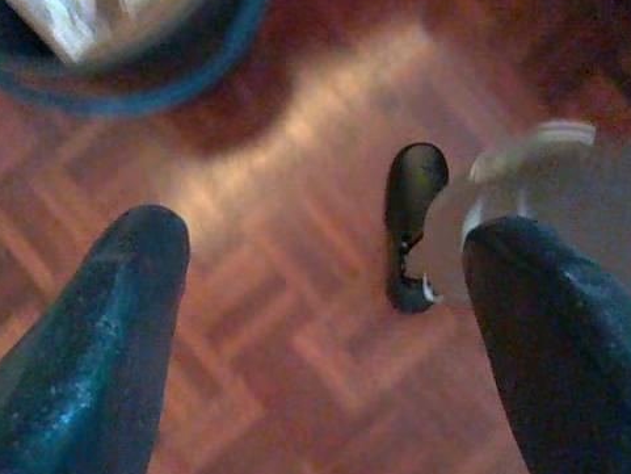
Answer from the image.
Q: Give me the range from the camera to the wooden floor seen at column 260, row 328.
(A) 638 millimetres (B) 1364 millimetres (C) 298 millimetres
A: A
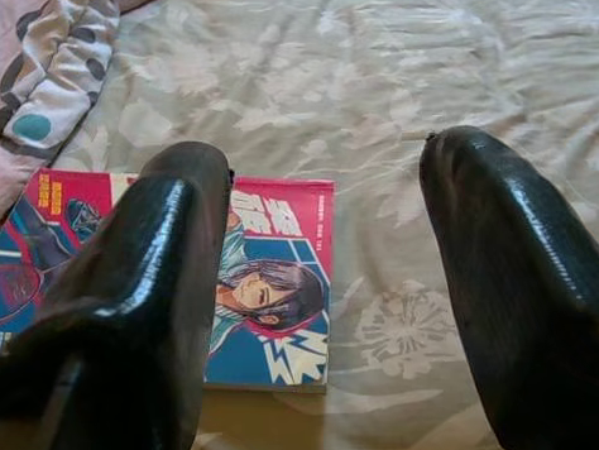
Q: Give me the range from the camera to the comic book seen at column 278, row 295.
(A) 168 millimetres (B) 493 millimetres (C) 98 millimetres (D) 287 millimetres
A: D
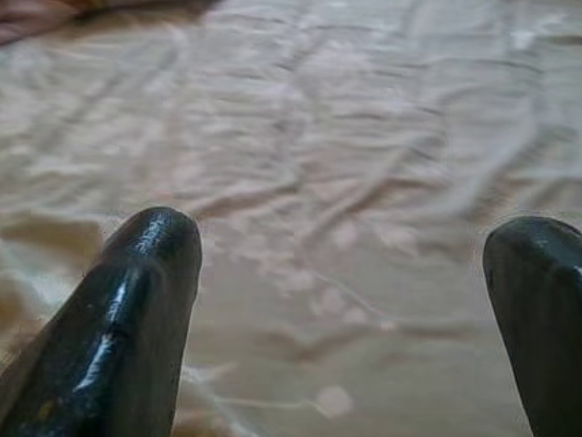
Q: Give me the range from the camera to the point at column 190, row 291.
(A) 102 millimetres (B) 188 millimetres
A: A
